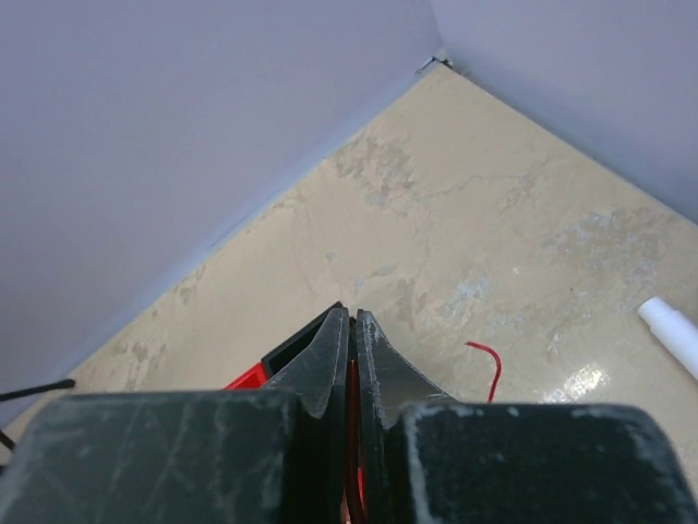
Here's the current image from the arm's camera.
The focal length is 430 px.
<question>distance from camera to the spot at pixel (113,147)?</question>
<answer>60.6 centimetres</answer>
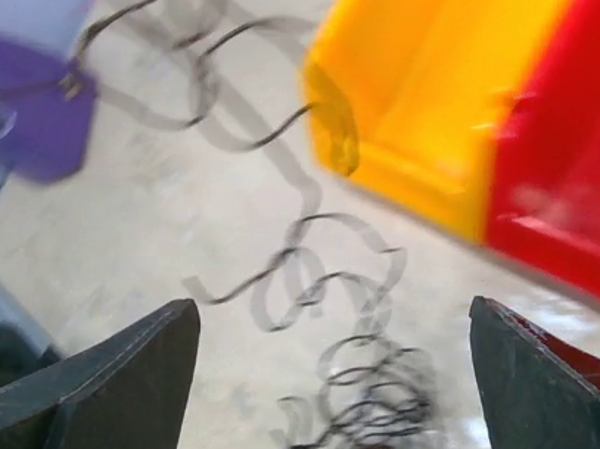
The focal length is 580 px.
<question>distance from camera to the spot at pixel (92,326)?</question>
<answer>48.3 centimetres</answer>
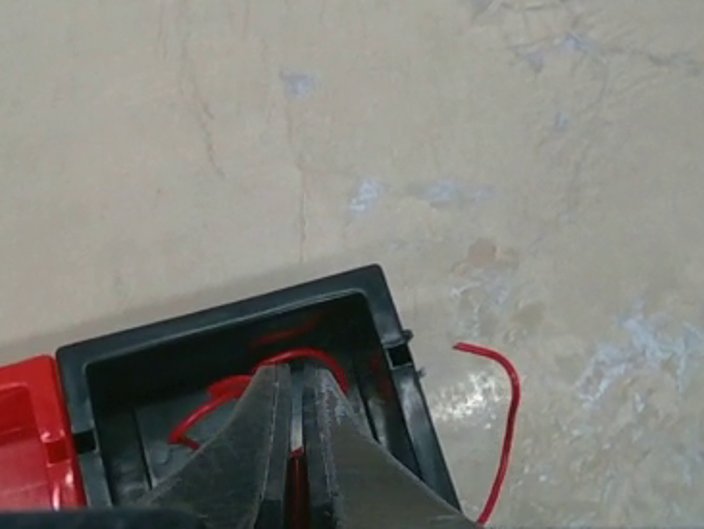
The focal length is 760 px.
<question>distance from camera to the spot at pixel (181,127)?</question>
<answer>37.4 centimetres</answer>
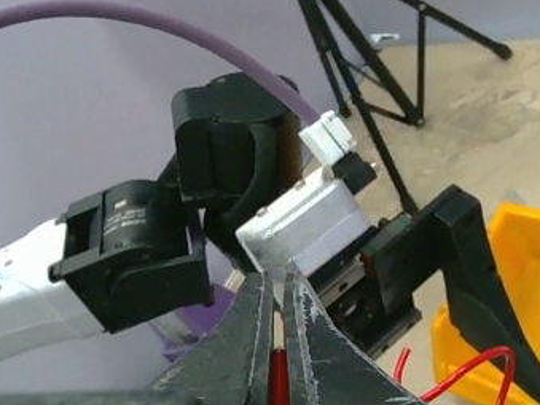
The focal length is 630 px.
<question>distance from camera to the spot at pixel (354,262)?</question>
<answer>29.9 centimetres</answer>
